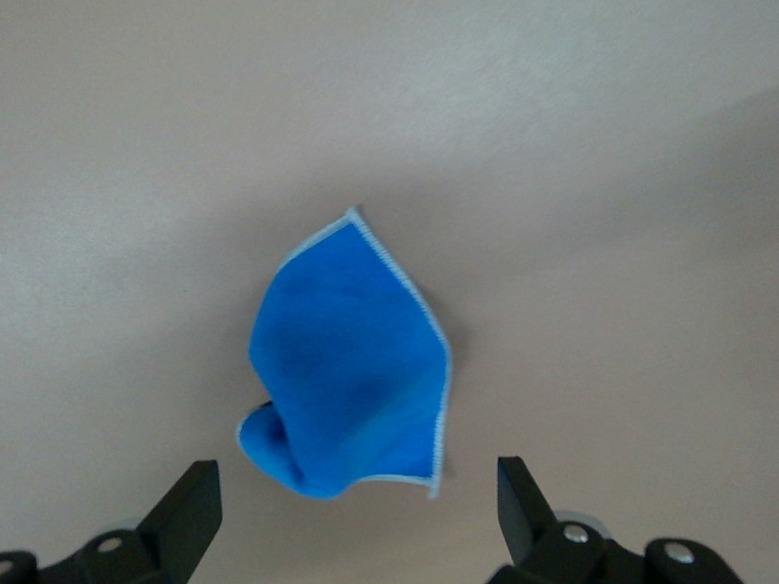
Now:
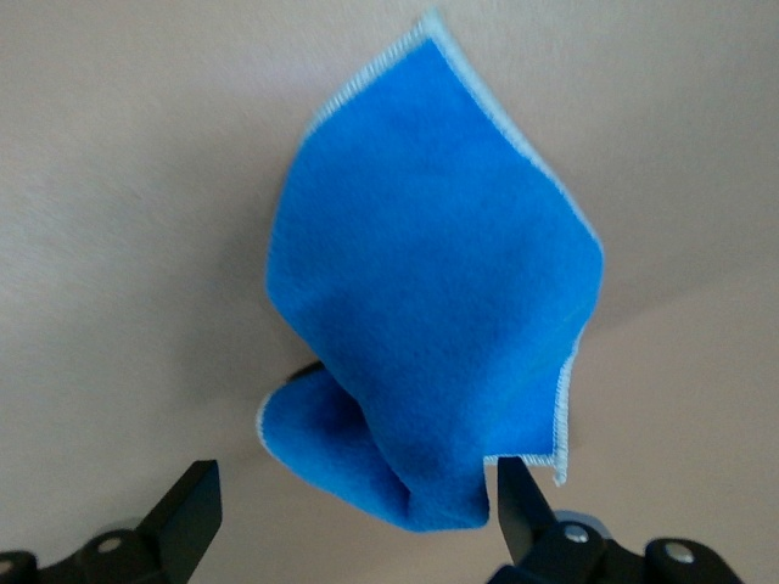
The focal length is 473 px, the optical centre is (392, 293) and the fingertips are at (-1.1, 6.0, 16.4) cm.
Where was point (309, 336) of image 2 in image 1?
[265, 382]
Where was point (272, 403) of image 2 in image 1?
[247, 419]
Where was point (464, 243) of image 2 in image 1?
[357, 338]
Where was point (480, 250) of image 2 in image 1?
[365, 342]
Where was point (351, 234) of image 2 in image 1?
[296, 326]
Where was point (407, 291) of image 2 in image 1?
[319, 362]
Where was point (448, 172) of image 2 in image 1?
[358, 294]
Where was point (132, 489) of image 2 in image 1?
[157, 469]
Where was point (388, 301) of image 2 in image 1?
[307, 367]
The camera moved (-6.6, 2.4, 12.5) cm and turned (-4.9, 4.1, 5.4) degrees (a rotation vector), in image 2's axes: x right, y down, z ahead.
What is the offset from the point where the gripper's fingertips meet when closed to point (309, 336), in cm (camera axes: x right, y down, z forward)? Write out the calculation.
Same point in image 1: (265, 382)
Lens distortion: small
With the camera's turn undone = (265, 382) rotated by (4.9, -4.1, -5.4) degrees = (237, 355)
Parallax in x = 237 − 309 = -72 px
Pixels from centre = 237 − 392 = -155 px
Depth = (focal length × move right − pixels from centre × move ahead) ÷ parallax = (473 × (-6.6) − (-155) × 12.5) ÷ (-72) = (-3121.8 − (-1937.5)) ÷ (-72) = -1184.3 ÷ (-72) = 16.4 cm
Right of the camera = (x − centre x) × depth ÷ focal length = (309 − 392) × 16.4 ÷ 473 = -2.9 cm
Down from the camera = (y − centre y) × depth ÷ focal length = (336 − 293) × 16.4 ÷ 473 = 1.5 cm
From the fingertips = (right, down, depth) − fingertips = (-2.9, 1.5, 16.4) − (-1.1, 6.0, 16.4) = (-1.8, -4.5, 0.0) cm
If I closed now, would that point be between the fingertips? no
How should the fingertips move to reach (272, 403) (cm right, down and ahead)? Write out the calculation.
Same point in image 1: (247, 419)
Lens distortion: small
With the camera's turn undone = (247, 419) rotated by (4.9, -4.1, -5.4) degrees = (223, 394)
Parallax in x = 223 − 272 = -49 px
Pixels from centre = 223 − 392 = -169 px
Depth = (focal length × move right − pixels from centre × move ahead) ÷ parallax = (473 × (-6.6) − (-169) × 12.5) ÷ (-49) = (-3121.8 − (-2112.5)) ÷ (-49) = -1009.3 ÷ (-49) = 20.6 cm
Right of the camera = (x − centre x) × depth ÷ focal length = (272 − 392) × 20.6 ÷ 473 = -5.2 cm
Down from the camera = (y − centre y) × depth ÷ focal length = (403 − 293) × 20.6 ÷ 473 = 4.8 cm
From the fingertips = (right, down, depth) − fingertips = (-5.2, 4.8, 20.6) − (-1.1, 6.0, 16.4) = (-4.1, -1.2, 4.2) cm
If I closed now, would that point be between the fingertips? no
